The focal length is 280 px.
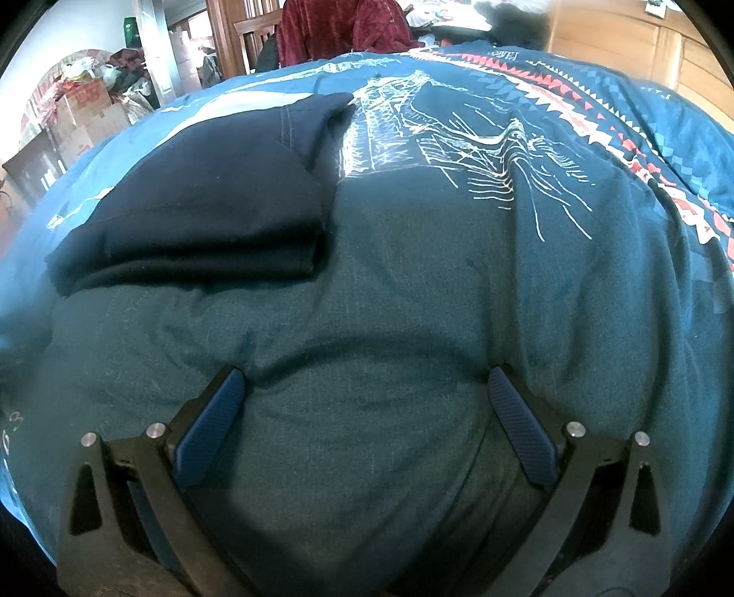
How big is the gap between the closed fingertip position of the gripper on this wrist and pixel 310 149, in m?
0.138

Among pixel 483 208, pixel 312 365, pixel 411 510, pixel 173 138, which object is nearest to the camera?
pixel 411 510

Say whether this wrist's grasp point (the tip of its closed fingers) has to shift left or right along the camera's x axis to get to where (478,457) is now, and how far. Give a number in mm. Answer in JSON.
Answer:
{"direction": "right", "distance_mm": 35}

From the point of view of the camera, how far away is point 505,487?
0.064 m

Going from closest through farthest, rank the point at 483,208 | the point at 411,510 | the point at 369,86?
the point at 411,510
the point at 483,208
the point at 369,86

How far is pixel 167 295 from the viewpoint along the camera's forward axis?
11.7 cm

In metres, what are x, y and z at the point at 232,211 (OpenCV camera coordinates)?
(-0.062, -0.040, 0.120)

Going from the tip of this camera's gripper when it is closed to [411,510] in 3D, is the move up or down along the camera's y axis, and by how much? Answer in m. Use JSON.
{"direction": "down", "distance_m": 0.027}

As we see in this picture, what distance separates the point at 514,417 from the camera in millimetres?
71

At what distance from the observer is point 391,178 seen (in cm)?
14.7

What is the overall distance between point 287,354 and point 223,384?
26 millimetres

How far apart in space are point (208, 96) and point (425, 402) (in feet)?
3.150

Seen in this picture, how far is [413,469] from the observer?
0.072m

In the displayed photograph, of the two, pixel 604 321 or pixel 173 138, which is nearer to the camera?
pixel 604 321

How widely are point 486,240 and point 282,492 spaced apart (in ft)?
0.398

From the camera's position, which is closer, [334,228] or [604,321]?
[604,321]

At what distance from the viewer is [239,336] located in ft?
0.334

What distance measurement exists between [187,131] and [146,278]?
16.8cm

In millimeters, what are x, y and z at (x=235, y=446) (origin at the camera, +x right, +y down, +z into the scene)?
(-44, 52, 79)

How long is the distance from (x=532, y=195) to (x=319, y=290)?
4.46 inches

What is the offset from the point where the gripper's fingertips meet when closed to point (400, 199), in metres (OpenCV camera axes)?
(0.017, -0.083, 0.003)

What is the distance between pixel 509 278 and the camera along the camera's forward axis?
98 millimetres

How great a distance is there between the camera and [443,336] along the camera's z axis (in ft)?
0.304

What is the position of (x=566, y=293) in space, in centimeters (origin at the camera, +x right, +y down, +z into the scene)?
(8.1, -0.1, 9.1)

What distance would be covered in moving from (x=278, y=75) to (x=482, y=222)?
938mm

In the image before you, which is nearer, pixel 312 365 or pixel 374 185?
pixel 312 365

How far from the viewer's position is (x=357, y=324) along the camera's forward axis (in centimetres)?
9.7
